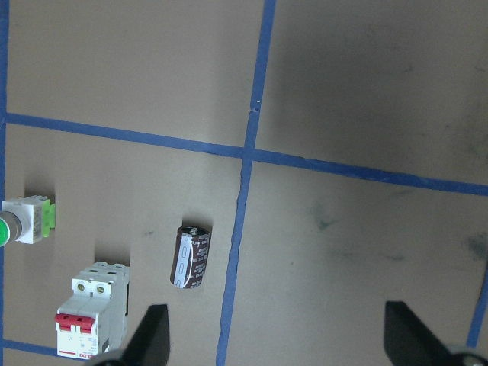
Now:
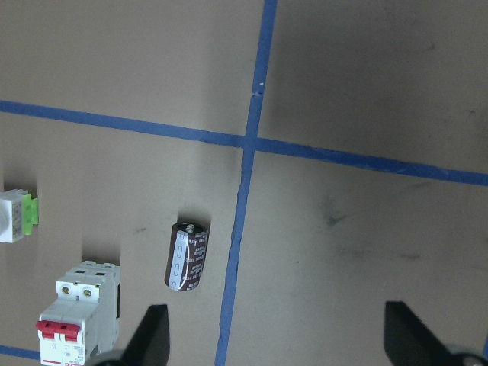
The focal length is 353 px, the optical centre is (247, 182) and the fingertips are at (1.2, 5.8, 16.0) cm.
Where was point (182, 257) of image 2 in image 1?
[187, 257]
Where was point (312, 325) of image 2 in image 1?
[306, 323]
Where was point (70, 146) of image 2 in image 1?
[86, 156]
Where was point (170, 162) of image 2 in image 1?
[176, 171]
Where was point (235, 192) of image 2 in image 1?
[235, 198]
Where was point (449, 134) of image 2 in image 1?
[427, 146]
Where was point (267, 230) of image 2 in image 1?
[264, 233]
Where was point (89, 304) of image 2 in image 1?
[102, 300]
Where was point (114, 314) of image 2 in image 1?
[123, 311]
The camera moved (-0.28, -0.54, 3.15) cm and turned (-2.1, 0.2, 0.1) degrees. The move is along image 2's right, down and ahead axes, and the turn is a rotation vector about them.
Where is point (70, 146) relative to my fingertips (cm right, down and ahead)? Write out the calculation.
Match in image 1: (86, 156)
Lens distortion: small
With the camera's turn undone = (86, 156) rotated by (2.1, -0.2, -0.1) degrees = (84, 143)
Disparity in x = 84 − 70 = 14 px
Pixels from centre = 84 − 247 = -163 px
Depth = (focal length × move right − pixels from centre × move ahead) / disparity = (353 × (-0.28) − (-163) × 3.15) / 14 = (-98.84 − (-513.45)) / 14 = 414.61 / 14 = 29.6 cm
Right of the camera = (x − centre x) × depth / focal length = (70 − 247) × 29.6 / 353 = -14.8 cm
Down from the camera = (y − centre y) × depth / focal length = (146 − 182) × 29.6 / 353 = -3.0 cm
From the fingertips = (right, down, depth) − fingertips = (-14.8, -3.0, 29.6) − (1.2, 5.8, 16.0) = (-16.0, -8.8, 13.6) cm
Would closing now pinch that exact spot? no
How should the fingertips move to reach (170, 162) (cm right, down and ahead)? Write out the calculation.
Match in image 1: (176, 171)
Lens distortion: small
With the camera's turn undone = (176, 171) rotated by (2.1, -0.2, -0.1) degrees = (175, 158)
Disparity in x = 175 − 170 = 5 px, too small to triangulate
Estimated depth ≈ 30.1 cm
Right of the camera = (x − centre x) × depth / focal length = (170 − 247) × 30.1 / 353 = -6.6 cm
Down from the camera = (y − centre y) × depth / focal length = (162 − 182) × 30.1 / 353 = -1.7 cm
From the fingertips = (right, down, depth) − fingertips = (-6.6, -1.7, 30.1) − (1.2, 5.8, 16.0) = (-7.8, -7.5, 14.1) cm
Would closing now pinch that exact spot? no
